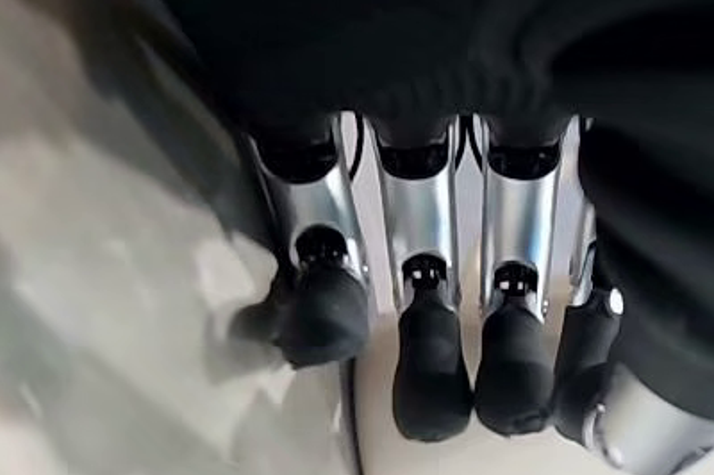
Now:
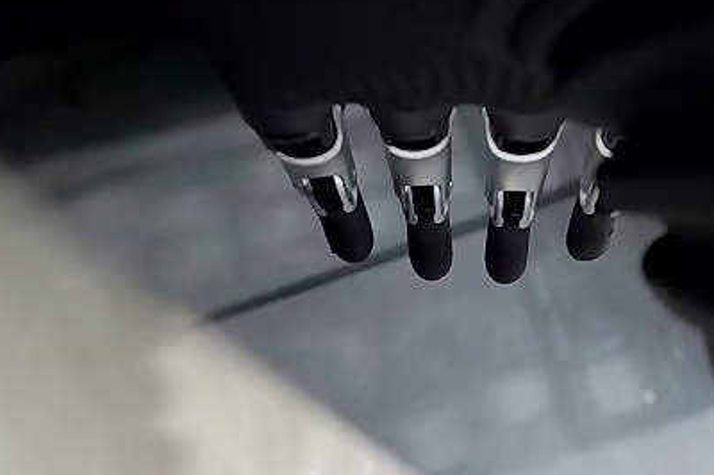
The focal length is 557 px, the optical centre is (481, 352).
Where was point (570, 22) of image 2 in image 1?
on the gripper
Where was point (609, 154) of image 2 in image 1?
on the gripper
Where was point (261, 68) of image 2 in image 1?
on the gripper
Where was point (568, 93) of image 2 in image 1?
on the gripper
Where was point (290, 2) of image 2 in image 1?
on the gripper
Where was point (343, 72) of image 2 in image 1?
on the gripper
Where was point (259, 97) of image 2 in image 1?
on the gripper
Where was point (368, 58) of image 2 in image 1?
on the gripper
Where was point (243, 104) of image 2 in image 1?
on the gripper
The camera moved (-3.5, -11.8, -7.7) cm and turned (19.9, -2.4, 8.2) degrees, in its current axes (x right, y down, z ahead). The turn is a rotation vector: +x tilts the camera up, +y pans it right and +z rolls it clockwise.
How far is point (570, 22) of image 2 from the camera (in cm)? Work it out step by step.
Same point in image 1: it moves with the camera, so can't triangulate
Depth ≈ 5.5 cm
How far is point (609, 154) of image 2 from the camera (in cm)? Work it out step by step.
Same point in image 1: it moves with the camera, so can't triangulate
Depth ≈ 6.7 cm
